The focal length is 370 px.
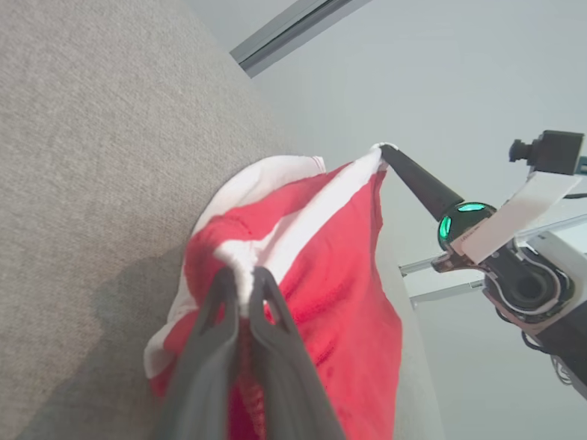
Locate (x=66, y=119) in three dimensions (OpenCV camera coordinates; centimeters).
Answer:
(-9.0, -4.1, 14.0)

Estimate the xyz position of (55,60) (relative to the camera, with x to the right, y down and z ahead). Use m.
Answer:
(-0.099, -0.067, 0.147)

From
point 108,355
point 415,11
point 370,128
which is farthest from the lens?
point 370,128

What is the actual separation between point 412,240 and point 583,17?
0.652 m

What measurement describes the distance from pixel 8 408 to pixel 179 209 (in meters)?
0.116

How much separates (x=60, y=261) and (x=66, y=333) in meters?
0.024

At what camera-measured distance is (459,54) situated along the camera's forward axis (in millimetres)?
681

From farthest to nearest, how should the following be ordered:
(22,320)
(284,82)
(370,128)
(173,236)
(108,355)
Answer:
(370,128)
(284,82)
(173,236)
(108,355)
(22,320)

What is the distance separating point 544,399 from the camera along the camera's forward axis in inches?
36.28

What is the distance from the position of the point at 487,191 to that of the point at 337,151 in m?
0.449

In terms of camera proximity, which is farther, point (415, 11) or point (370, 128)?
point (370, 128)

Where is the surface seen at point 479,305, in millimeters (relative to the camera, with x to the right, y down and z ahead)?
(555, 258, 1145)

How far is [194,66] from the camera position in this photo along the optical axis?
0.898ft

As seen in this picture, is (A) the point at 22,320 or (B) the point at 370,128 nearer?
(A) the point at 22,320

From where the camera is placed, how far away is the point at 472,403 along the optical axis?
0.991 meters

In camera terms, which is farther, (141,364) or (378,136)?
(378,136)

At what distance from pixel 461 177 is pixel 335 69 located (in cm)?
46.5

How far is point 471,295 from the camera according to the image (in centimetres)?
117.5

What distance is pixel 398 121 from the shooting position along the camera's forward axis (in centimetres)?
78.7

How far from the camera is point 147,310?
0.143 m

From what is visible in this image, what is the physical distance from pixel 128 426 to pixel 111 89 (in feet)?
0.492

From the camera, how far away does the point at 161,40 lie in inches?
9.51

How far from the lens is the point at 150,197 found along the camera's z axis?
169 mm
